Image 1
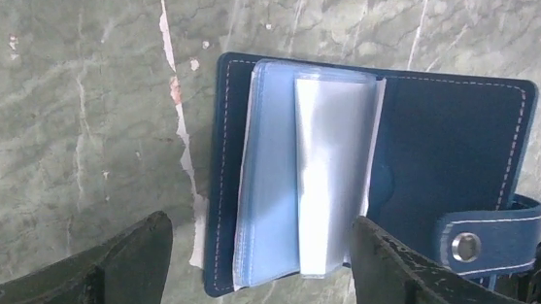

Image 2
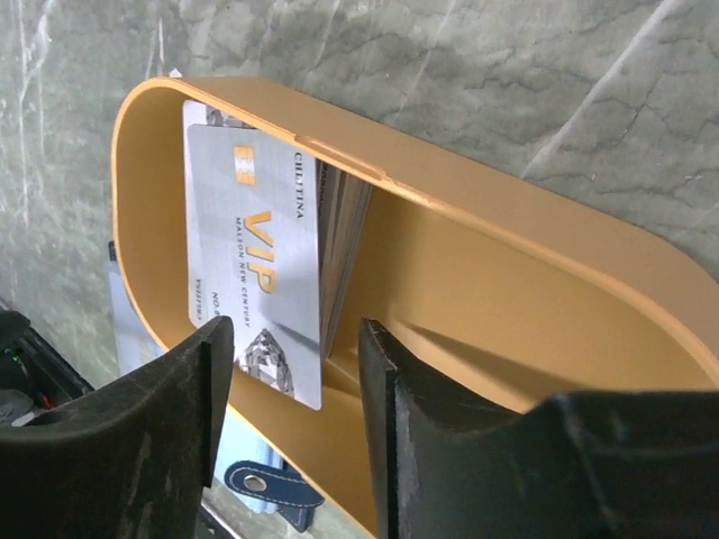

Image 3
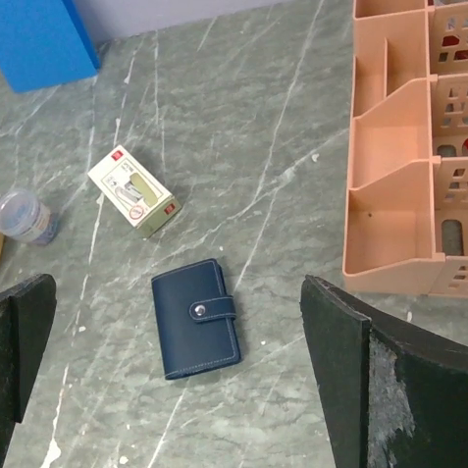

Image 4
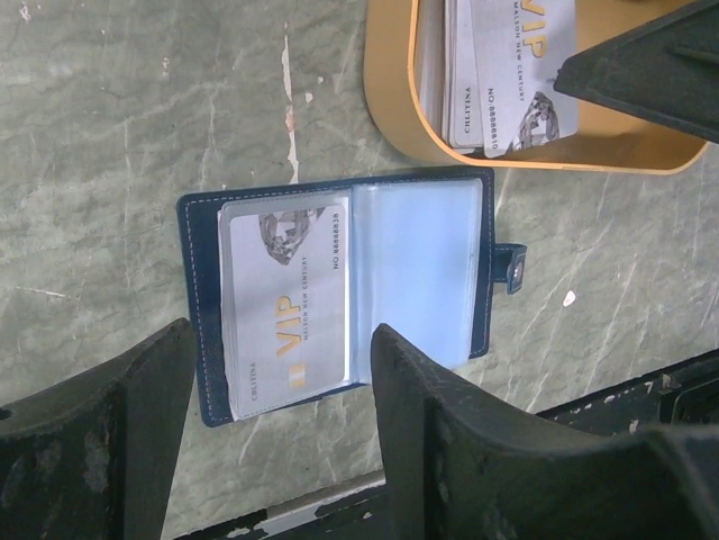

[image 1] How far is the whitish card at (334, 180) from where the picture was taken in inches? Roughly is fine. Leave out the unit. 7
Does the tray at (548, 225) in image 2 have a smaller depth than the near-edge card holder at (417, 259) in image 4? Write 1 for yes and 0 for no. 1
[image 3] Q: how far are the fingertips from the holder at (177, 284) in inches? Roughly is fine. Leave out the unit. 11
